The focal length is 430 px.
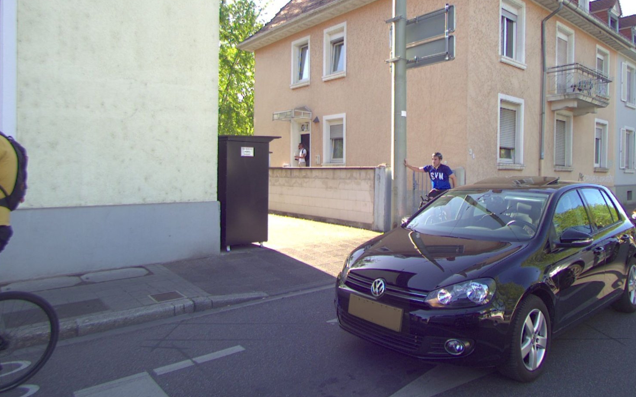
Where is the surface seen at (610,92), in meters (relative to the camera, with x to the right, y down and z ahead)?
(13.10, -4.58, 18.81)

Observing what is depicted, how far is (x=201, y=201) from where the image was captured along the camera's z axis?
7.04 metres

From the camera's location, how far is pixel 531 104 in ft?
46.7

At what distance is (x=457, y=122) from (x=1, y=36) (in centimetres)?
1053

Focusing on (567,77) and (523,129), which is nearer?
(523,129)

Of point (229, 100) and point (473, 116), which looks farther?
point (229, 100)

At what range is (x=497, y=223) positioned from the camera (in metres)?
5.18

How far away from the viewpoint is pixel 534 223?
13.5 feet

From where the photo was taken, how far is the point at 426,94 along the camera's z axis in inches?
511

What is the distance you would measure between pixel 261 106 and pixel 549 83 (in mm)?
12212

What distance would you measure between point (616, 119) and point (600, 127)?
65.8 inches

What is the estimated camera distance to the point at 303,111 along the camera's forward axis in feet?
58.1

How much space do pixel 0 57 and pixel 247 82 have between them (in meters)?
25.4

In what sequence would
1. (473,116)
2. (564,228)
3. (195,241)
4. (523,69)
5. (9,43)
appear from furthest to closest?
(523,69) → (473,116) → (195,241) → (9,43) → (564,228)

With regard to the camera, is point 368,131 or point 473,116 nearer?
point 473,116

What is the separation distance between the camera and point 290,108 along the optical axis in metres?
16.8

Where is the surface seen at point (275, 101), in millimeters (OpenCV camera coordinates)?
(-1933, -4246, 19410)

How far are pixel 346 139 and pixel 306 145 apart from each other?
188 inches

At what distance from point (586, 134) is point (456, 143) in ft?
28.9

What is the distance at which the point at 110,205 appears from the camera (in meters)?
6.19

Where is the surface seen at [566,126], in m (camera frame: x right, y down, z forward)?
(9.83, -2.73, 16.67)

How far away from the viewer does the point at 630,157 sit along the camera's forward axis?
21.9m

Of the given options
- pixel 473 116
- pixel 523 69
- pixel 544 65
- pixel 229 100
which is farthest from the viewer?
pixel 229 100
